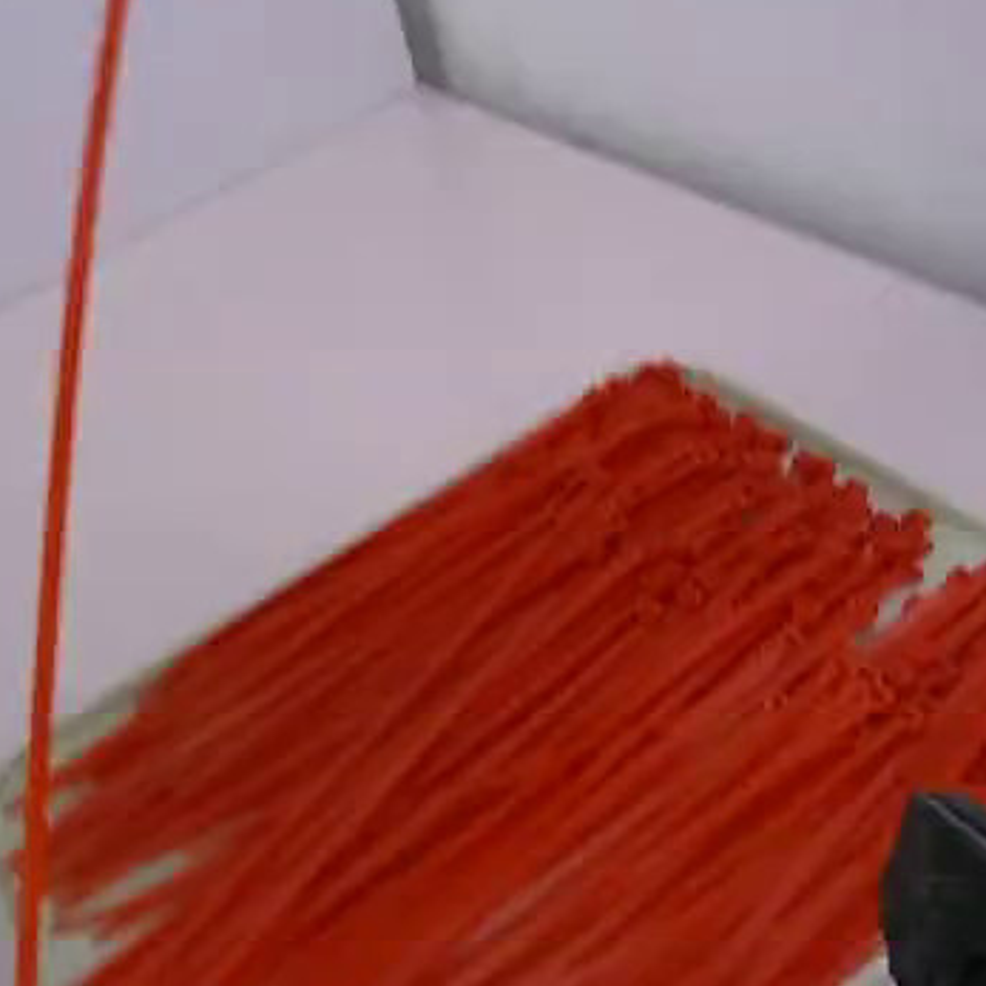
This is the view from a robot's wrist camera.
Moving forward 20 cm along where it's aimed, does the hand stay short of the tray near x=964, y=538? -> Yes
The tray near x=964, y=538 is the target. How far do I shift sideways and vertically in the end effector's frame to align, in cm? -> Right by 22.8 cm and down by 14.0 cm
